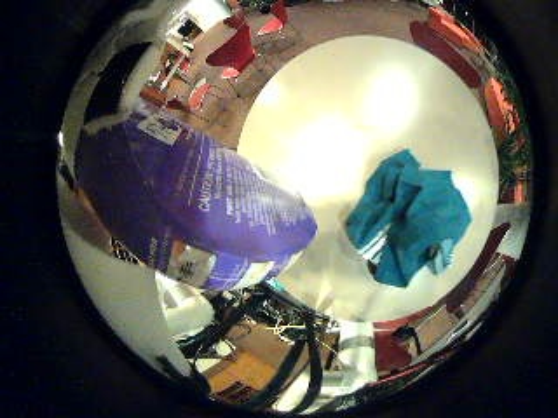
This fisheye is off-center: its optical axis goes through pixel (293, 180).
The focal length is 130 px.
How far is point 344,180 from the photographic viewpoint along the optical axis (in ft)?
0.94

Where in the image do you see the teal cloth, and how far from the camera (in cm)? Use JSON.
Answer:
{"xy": [410, 218], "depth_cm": 15.2}

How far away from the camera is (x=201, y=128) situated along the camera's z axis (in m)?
1.77

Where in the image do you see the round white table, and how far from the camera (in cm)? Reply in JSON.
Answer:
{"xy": [332, 122], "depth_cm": 31.4}

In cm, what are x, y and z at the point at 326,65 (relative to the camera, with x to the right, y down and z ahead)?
(9.8, -36.3, 34.3)

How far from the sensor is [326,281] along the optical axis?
259 mm

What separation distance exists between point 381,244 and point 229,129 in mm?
1883

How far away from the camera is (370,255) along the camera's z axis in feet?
0.70

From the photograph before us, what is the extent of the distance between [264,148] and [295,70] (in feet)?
0.99

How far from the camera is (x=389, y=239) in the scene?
0.19m

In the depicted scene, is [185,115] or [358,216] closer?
[358,216]

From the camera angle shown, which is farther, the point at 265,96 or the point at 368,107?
the point at 265,96

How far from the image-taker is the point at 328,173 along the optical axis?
0.987 feet

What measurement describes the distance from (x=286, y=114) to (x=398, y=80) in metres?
0.36

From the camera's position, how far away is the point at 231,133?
1.54m

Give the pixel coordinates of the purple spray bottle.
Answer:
[183,201]

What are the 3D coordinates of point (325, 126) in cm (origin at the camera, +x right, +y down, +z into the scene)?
(7.2, -12.6, 31.9)

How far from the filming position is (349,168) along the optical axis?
286 mm

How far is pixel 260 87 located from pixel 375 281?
79.52 inches
